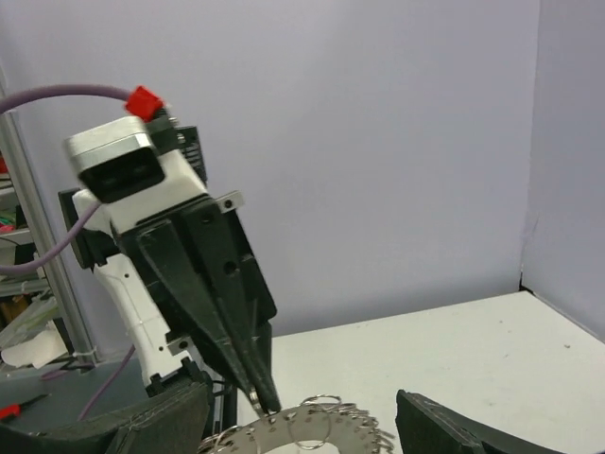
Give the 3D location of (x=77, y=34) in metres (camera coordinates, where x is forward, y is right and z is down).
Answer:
(0.647, -0.393, -0.336)

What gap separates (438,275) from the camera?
0.911 m

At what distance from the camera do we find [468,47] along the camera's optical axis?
2.466 feet

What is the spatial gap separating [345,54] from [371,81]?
74mm

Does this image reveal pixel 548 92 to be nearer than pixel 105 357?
Yes

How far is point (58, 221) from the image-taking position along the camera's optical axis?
28.92 inches

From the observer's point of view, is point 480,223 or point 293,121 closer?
point 293,121

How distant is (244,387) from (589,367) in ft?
2.345

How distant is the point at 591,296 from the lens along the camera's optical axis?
0.749m

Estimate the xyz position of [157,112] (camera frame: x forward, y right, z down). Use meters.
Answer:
(0.209, -0.081, -0.064)

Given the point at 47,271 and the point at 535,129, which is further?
the point at 535,129

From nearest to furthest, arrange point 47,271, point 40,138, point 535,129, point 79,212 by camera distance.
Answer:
1. point 79,212
2. point 40,138
3. point 47,271
4. point 535,129

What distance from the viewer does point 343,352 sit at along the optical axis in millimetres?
759

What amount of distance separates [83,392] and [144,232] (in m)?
0.703

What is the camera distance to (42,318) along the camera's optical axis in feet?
3.324

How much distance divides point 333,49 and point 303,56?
59 millimetres

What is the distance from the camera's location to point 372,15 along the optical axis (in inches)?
27.82

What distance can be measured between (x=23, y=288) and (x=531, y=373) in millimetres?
1437

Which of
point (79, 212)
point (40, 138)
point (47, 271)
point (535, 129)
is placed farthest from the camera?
point (535, 129)

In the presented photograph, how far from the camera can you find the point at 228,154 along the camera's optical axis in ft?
2.457

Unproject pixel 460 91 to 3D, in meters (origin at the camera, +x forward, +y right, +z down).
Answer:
(0.778, 0.337, -0.283)

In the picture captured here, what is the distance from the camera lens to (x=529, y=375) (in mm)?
638

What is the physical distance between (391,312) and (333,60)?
599mm
